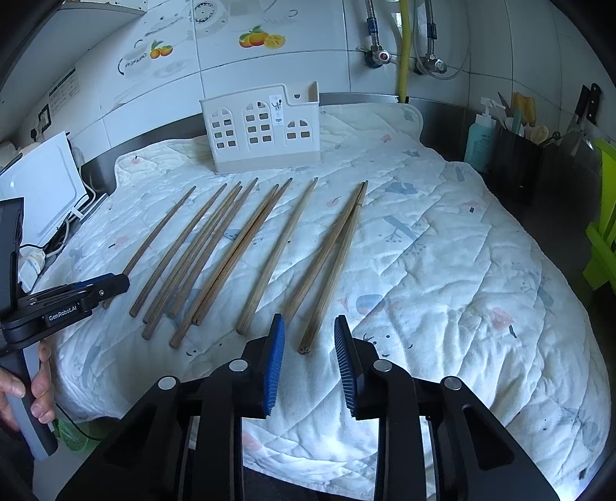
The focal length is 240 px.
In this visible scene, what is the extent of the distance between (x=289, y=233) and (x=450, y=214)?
0.182 metres

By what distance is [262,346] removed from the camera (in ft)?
0.296

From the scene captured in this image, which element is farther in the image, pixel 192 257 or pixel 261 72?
pixel 261 72

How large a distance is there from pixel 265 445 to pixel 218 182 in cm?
36.0

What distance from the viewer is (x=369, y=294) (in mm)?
165

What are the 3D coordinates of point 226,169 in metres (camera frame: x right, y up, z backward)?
(-0.142, 0.162, -0.375)

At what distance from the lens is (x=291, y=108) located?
30.5cm

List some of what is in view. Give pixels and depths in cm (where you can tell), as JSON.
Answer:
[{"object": "green rack", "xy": [605, 223]}, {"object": "white holder", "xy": [266, 130], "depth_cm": 32.8}]

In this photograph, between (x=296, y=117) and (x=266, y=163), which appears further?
(x=266, y=163)

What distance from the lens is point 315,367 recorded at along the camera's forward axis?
0.422ft

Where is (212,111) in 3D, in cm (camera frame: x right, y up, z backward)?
(-15.2, 24.2, -30.3)

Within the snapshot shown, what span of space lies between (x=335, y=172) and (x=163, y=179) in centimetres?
36.3

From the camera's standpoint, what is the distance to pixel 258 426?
107 mm

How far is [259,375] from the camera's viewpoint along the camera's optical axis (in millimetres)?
72

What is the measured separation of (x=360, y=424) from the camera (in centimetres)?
10.4

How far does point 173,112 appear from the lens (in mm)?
420

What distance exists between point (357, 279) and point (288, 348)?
7.3 cm

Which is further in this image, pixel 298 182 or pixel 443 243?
pixel 298 182
